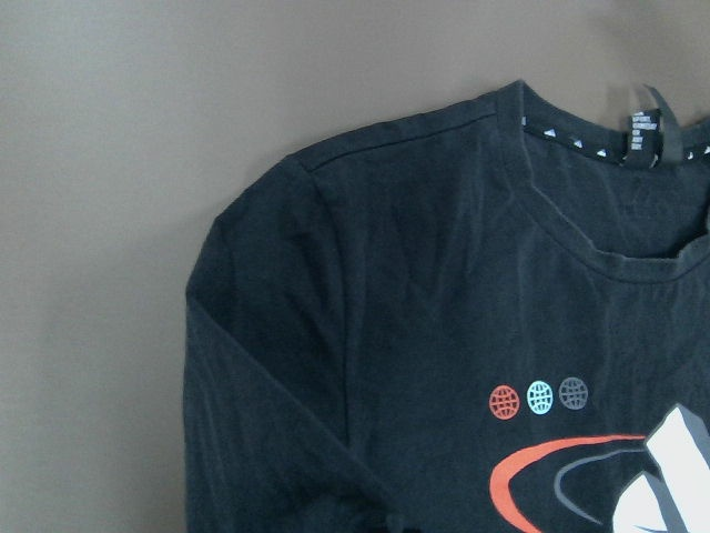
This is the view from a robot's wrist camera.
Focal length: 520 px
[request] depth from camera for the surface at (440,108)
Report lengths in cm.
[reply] 30.2
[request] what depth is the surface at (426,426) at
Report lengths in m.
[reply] 0.262
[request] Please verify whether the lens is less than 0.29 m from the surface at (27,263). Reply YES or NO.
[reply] YES
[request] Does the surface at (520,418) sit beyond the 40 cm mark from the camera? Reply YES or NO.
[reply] NO
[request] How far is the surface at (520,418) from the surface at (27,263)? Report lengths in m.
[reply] 0.253
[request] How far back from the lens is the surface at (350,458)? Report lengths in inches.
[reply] 7.5
